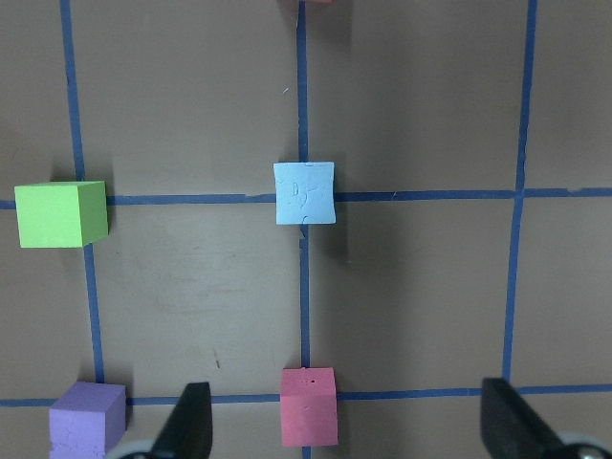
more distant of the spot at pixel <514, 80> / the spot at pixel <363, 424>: The spot at pixel <363, 424>.
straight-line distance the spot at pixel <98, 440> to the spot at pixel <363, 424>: 30.8 centimetres.
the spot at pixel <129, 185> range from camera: 48.7 centimetres.
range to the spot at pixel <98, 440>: 48.3 centimetres.
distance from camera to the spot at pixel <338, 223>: 50.2 centimetres.
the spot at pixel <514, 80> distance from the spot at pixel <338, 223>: 23.8 centimetres.
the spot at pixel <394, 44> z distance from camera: 45.8 centimetres.
